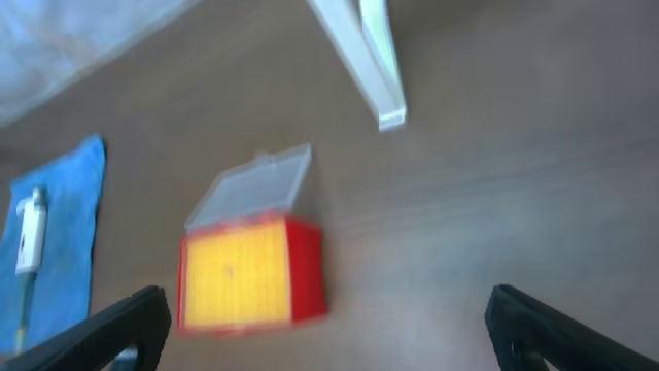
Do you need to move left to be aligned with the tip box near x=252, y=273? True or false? true
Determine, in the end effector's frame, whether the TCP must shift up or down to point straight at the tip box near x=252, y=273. down
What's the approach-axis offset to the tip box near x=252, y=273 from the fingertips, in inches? 5.3
